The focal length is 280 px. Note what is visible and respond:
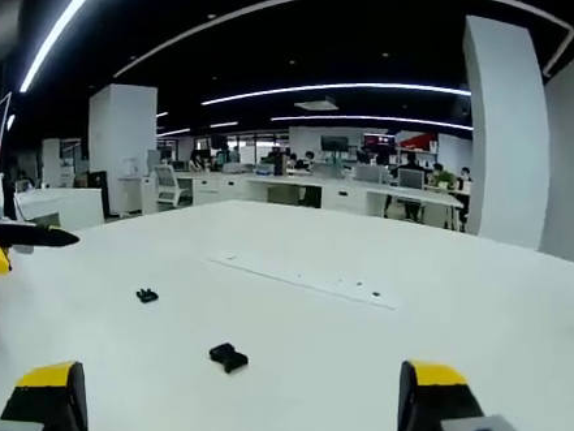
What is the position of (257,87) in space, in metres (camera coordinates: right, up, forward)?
(-0.468, 2.373, 4.668)

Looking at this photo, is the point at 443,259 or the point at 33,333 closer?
the point at 33,333

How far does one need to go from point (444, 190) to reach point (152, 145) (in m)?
5.052

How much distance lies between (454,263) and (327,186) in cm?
186.6

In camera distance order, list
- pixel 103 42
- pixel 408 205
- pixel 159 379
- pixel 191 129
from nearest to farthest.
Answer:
pixel 159 379 < pixel 103 42 < pixel 408 205 < pixel 191 129

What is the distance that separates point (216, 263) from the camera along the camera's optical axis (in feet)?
1.316

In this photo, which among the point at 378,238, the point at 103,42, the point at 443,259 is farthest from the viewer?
the point at 103,42

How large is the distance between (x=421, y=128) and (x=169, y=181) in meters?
4.858

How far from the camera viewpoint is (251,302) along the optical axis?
29.0 centimetres

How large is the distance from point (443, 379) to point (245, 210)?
82.3cm

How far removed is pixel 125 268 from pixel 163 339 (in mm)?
201

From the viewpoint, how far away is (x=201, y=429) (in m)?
0.121

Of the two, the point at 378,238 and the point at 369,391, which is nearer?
the point at 369,391

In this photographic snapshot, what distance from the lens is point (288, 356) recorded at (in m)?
0.203

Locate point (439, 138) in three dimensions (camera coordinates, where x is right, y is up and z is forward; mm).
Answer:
(3224, 1659, 4950)

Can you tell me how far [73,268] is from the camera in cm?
33.0

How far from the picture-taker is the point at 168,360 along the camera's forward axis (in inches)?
7.09

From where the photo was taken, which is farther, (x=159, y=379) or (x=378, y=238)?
(x=378, y=238)

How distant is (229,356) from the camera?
0.186 meters

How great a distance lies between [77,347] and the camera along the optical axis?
0.550 feet

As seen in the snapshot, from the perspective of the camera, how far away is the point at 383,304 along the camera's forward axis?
0.297 metres

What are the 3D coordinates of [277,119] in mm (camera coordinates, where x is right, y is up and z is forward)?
(-128, 1876, 5108)

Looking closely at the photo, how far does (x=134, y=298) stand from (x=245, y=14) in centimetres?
327.8
